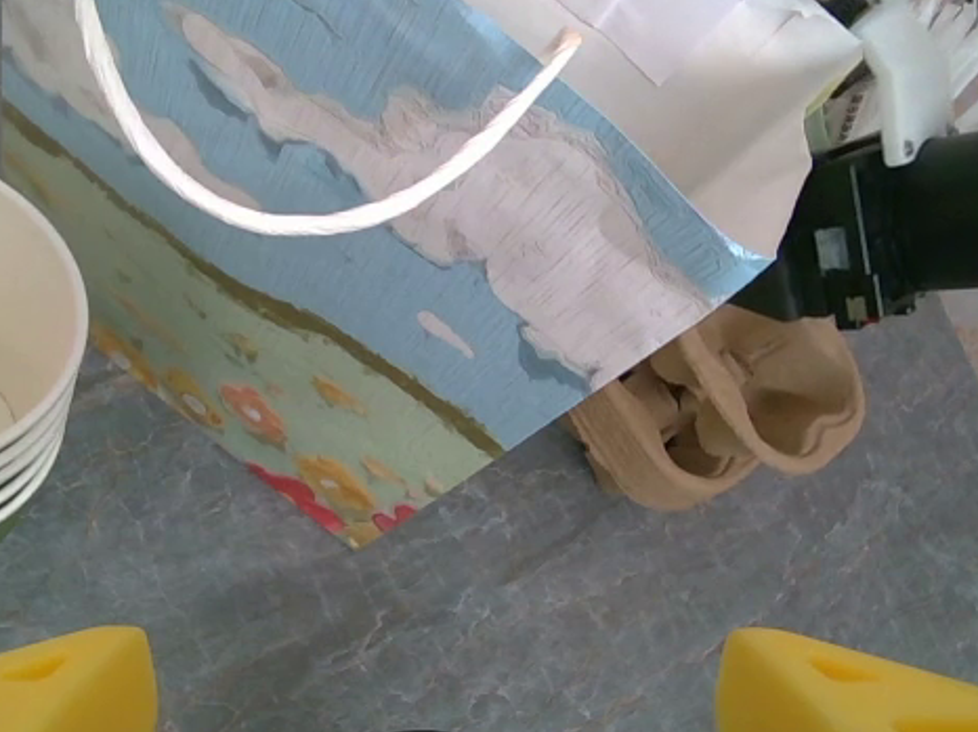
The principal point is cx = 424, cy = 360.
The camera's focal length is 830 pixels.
Operator: What translation, in inches, carries the fingertip point onto the brown cup carrier? Express it along the camera axes: x right, y down, z forward.
Robot: (5.2, 0.2, 13.5)
Operator: Along the camera's axes (x right, y down, z forward), how many inches is the white twine handle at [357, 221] from the gripper's fingertips in x, in y, and in z? Make each value positive if it lies on that axis's positive side of the fingertips.
Robot: (-0.5, -2.3, 1.9)
